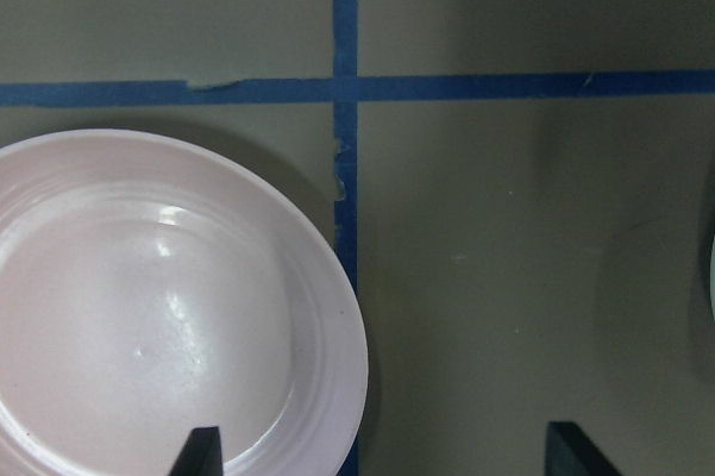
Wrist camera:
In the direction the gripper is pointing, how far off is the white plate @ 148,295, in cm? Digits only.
8.5
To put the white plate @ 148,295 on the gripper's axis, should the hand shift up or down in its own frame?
up
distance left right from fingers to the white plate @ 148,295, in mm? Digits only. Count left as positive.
97
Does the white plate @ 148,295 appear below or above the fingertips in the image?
above
